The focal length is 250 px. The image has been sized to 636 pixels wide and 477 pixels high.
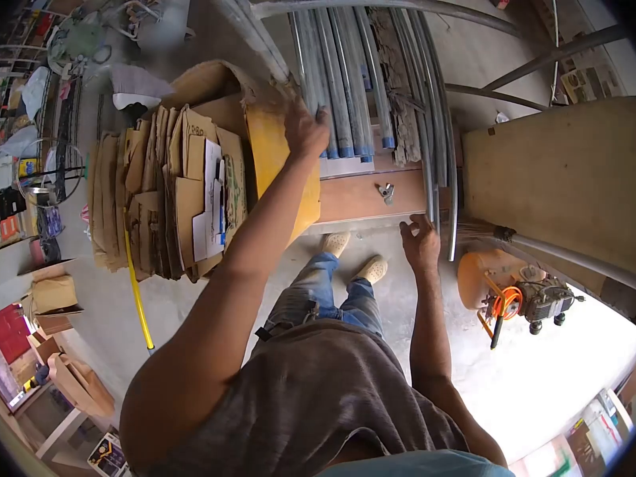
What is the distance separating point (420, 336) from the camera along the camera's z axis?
434mm

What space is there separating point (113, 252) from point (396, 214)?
113.1cm

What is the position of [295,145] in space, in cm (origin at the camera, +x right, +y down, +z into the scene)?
(-4.3, -18.0, 44.7)

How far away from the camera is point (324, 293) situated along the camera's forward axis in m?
0.774

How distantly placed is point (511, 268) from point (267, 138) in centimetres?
122.7

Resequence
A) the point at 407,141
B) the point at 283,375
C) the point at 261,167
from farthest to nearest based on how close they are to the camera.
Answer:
the point at 261,167
the point at 407,141
the point at 283,375

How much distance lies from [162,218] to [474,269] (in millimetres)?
1287

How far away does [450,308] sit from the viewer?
1.423 meters

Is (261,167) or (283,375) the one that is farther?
(261,167)

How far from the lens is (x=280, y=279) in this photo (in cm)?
145.5

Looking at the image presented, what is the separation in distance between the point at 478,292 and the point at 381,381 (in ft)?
3.397

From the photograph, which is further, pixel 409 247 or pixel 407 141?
pixel 407 141

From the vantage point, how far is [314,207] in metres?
1.049

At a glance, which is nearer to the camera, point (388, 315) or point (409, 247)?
point (409, 247)

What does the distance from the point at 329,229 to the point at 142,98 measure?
0.999m

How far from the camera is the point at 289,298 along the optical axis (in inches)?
26.75

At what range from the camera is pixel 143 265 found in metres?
0.434

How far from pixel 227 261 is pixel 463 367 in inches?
81.92

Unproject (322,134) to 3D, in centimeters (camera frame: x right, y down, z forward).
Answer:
(1.0, -20.4, 44.9)

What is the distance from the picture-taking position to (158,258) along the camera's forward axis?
44.5cm

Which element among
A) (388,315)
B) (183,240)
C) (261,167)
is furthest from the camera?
(388,315)

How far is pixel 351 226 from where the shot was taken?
1.188 meters

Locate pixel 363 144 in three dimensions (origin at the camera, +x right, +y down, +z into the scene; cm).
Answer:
(10.6, -21.7, 52.6)
